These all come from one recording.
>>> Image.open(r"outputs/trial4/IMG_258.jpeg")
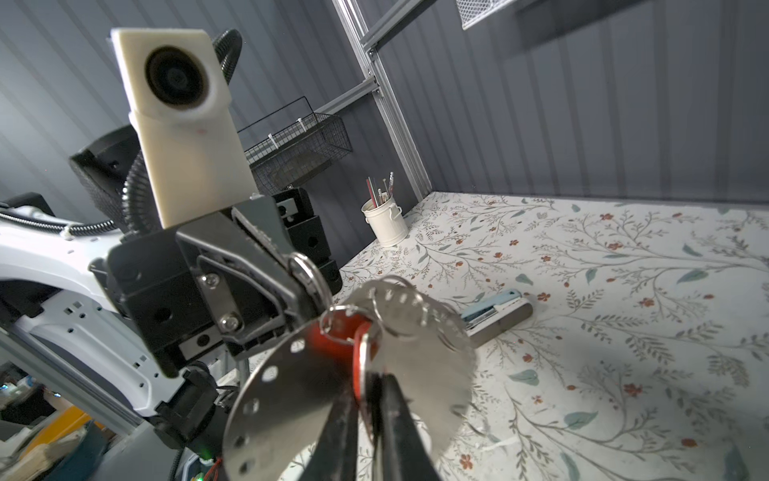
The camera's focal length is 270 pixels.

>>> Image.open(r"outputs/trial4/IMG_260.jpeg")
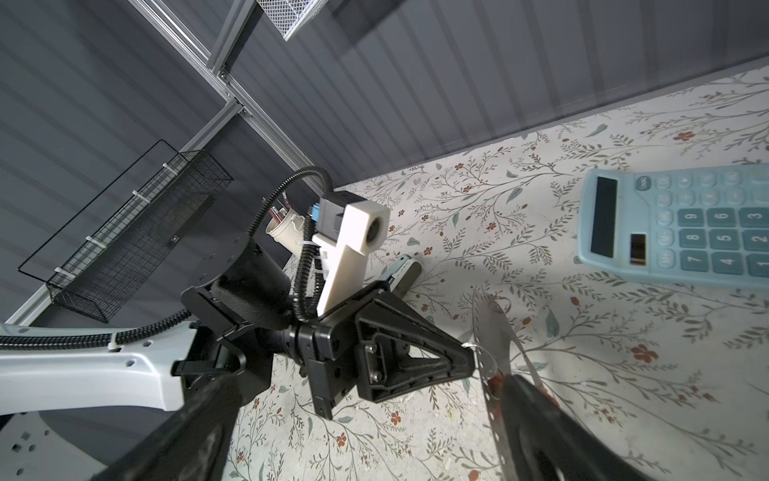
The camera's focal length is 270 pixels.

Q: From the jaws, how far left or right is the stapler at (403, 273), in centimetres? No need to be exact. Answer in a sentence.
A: The horizontal offset in the image from the tool tip to the stapler at (403, 273) is 6 cm to the right.
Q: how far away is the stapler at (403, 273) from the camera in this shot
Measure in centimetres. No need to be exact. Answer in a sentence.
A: The z-distance from the camera to the stapler at (403, 273) is 43 cm.
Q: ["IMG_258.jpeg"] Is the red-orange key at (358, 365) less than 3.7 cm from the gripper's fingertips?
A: yes
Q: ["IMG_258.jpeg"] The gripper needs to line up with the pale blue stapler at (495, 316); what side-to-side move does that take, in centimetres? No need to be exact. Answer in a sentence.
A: The lateral move that lines the hand up with the pale blue stapler at (495, 316) is 18 cm to the right.
